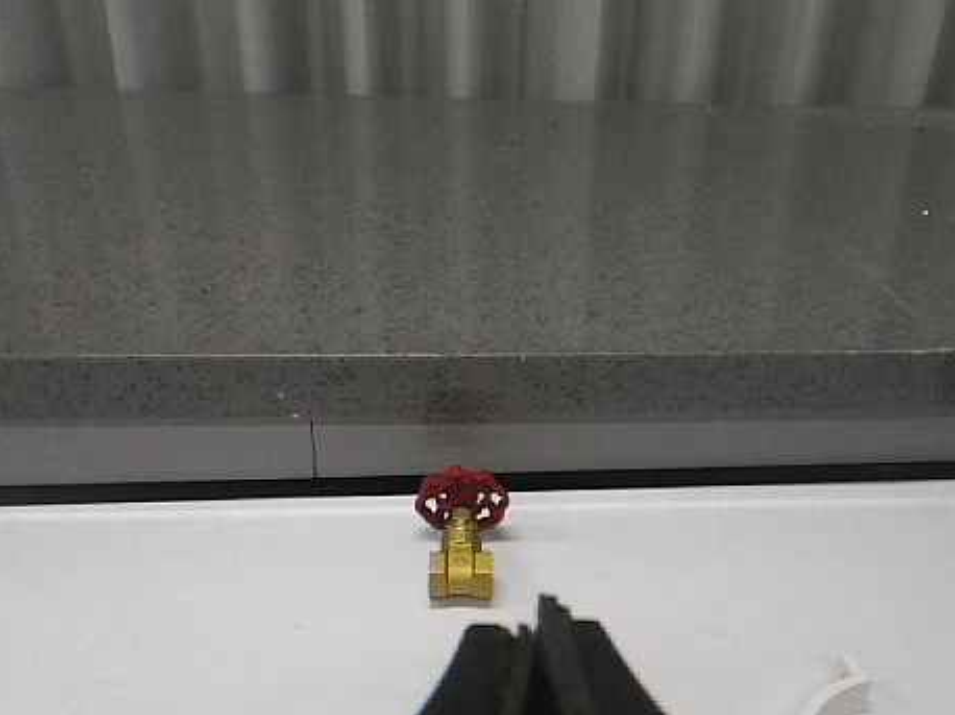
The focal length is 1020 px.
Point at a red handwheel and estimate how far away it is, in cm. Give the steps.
Pixel: (455, 488)
Edge pixels: (417, 498), (507, 494)
Span in pixels = √((507 − 417)² + (498 − 494)²) = 90 px
Physical span ≈ 4.9 cm
Depth = focal length × physical span ÷ span in pixels = 1020 × 4.9 ÷ 90 = 55.5 cm
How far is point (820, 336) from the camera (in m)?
0.596
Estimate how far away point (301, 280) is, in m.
0.648
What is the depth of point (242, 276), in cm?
65.1
